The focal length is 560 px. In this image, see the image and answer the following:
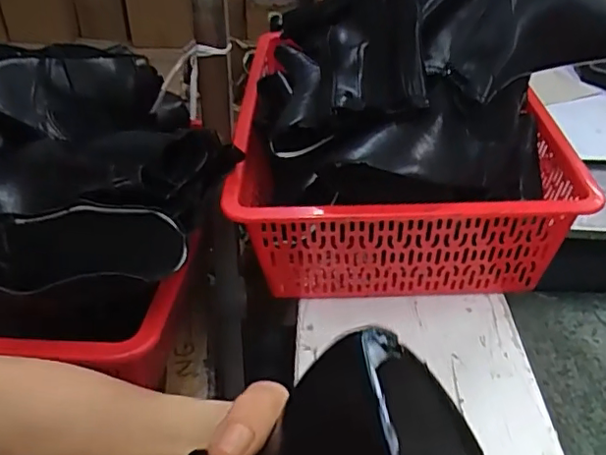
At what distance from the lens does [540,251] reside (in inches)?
22.64

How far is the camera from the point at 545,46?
0.563 meters

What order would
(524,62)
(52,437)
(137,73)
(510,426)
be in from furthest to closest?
(137,73) → (524,62) → (510,426) → (52,437)

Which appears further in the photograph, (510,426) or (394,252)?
(394,252)

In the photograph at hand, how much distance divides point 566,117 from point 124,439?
910 mm

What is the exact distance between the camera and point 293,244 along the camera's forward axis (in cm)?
56.9

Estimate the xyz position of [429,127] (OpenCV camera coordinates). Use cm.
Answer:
(12.9, -10.1, 55.9)

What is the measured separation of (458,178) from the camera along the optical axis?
529 millimetres

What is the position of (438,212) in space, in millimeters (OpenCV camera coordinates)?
(128, -14, 520)

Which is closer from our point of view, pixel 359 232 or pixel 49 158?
pixel 359 232

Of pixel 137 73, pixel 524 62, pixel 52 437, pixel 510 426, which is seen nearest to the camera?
pixel 52 437

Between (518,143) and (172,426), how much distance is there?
0.459 meters

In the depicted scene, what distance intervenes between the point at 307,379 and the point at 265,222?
32.0cm

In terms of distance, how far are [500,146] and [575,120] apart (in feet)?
1.539

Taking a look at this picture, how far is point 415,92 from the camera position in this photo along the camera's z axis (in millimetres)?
530

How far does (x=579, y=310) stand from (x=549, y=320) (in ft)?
0.160

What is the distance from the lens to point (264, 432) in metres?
0.244

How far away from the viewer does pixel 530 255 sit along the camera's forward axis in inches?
22.78

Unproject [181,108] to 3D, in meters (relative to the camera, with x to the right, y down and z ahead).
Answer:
(-0.166, -0.165, 0.794)

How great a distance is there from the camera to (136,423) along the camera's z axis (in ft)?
1.156

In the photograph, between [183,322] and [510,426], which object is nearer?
[510,426]

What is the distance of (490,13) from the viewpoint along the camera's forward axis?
0.559 m

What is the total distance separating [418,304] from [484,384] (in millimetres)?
131
